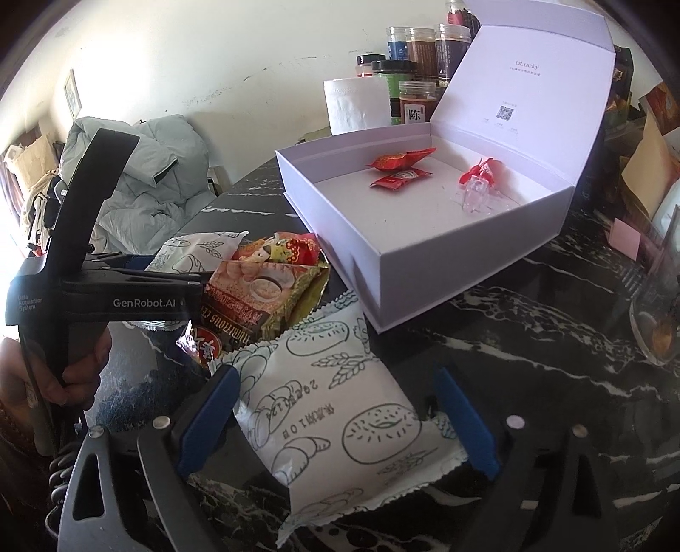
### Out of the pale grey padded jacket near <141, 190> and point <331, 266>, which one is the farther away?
The pale grey padded jacket near <141, 190>

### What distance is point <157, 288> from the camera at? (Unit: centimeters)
Approximately 11.0 centimeters

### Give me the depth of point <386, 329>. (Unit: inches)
Approximately 6.0 inches

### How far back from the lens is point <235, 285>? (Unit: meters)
Approximately 0.140 meters

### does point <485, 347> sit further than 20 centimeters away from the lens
No

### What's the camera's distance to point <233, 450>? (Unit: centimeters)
Approximately 11.4 centimeters

